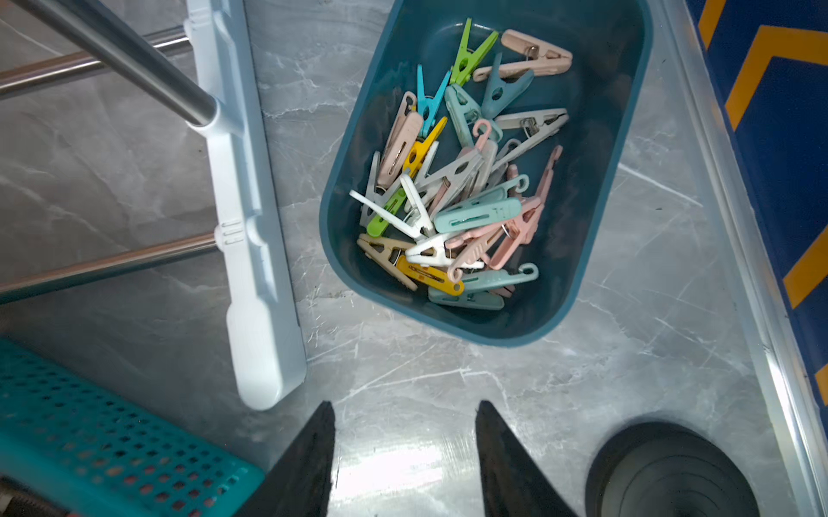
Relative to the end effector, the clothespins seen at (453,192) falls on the right.
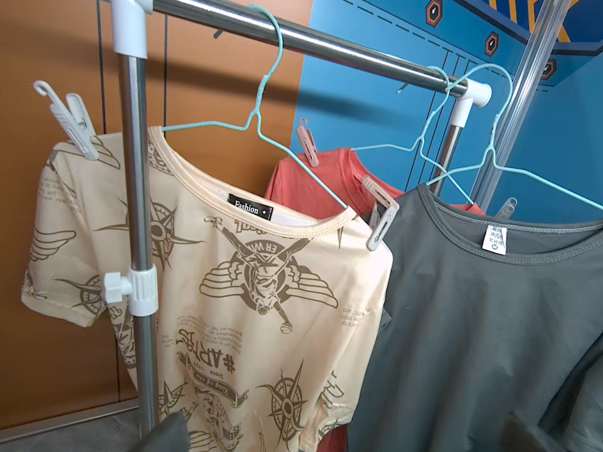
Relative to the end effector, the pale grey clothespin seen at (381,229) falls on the right.
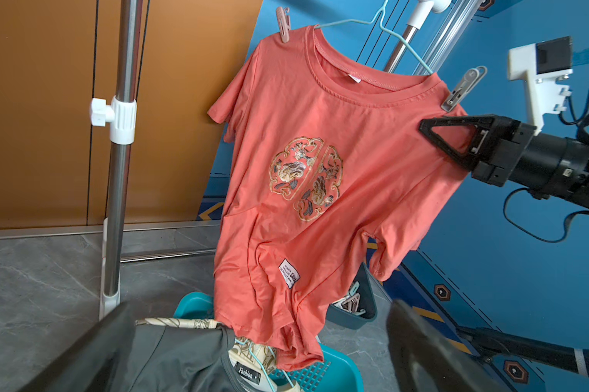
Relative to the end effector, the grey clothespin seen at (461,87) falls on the right.
